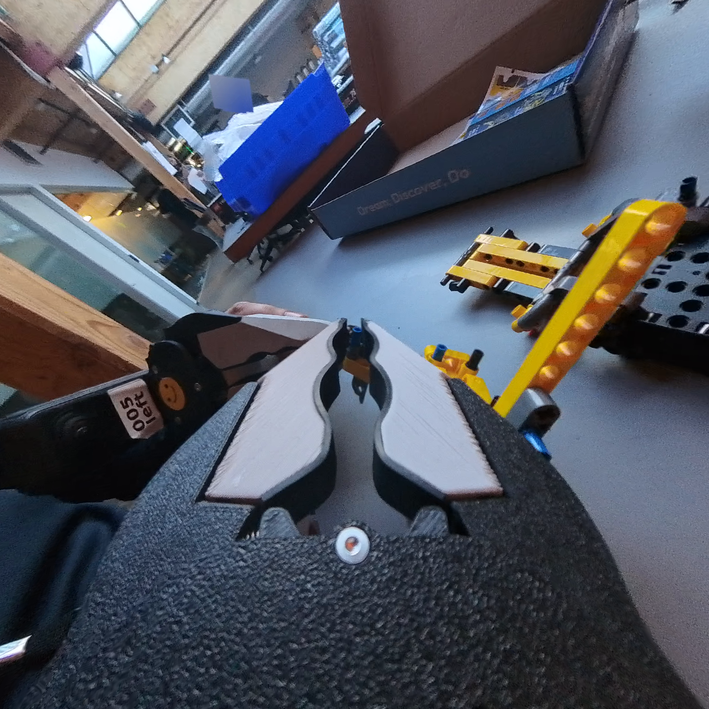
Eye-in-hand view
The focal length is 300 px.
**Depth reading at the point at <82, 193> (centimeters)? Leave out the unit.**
480.6

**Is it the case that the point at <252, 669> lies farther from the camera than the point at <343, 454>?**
no

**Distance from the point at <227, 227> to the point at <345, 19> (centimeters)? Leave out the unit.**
66.9

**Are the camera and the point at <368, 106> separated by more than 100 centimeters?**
no

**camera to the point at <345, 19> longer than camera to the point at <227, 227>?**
no

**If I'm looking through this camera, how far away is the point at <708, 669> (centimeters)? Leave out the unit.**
8.3

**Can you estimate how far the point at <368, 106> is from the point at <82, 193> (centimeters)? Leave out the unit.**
653.4

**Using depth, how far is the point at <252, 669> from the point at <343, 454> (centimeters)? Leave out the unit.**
17.5

